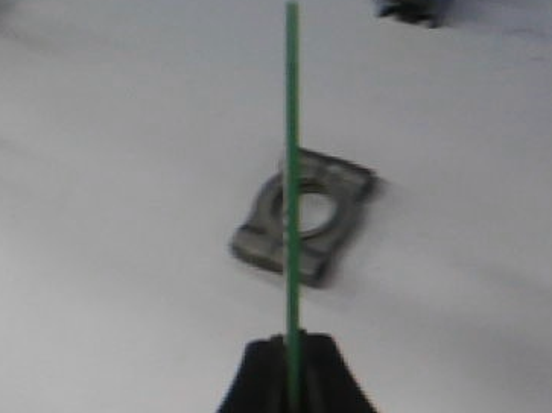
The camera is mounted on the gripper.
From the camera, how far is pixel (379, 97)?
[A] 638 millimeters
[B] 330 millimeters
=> [B] 330 millimeters
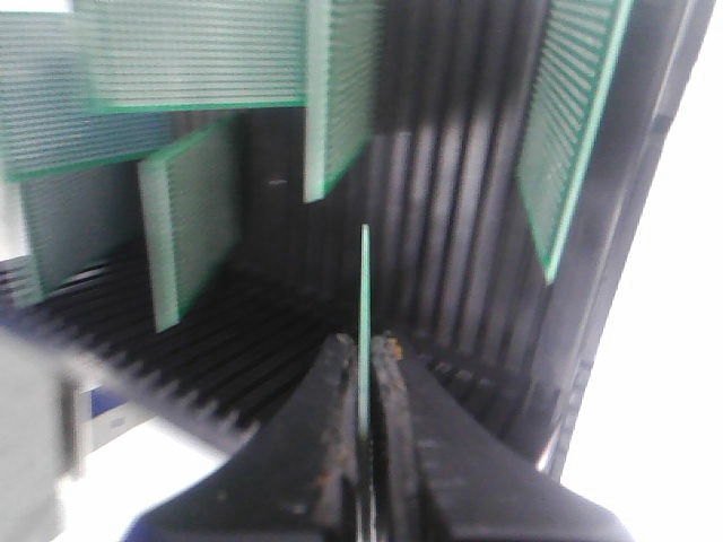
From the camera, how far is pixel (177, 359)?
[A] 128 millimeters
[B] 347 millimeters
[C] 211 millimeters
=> [C] 211 millimeters
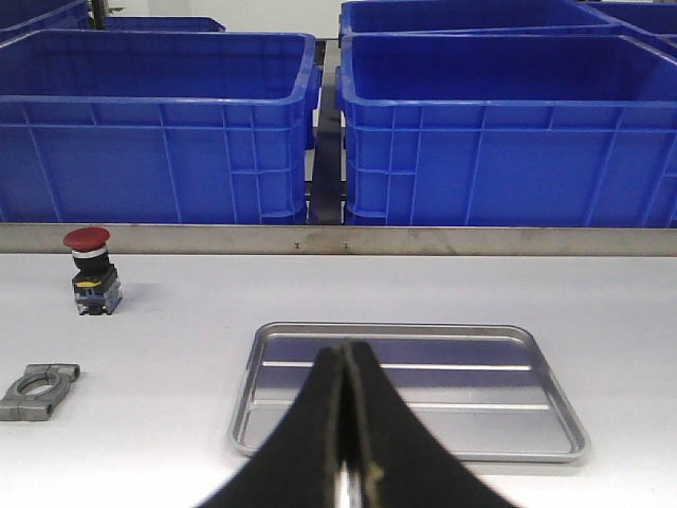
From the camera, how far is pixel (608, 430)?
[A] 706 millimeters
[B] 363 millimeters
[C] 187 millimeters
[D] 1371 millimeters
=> [B] 363 millimeters
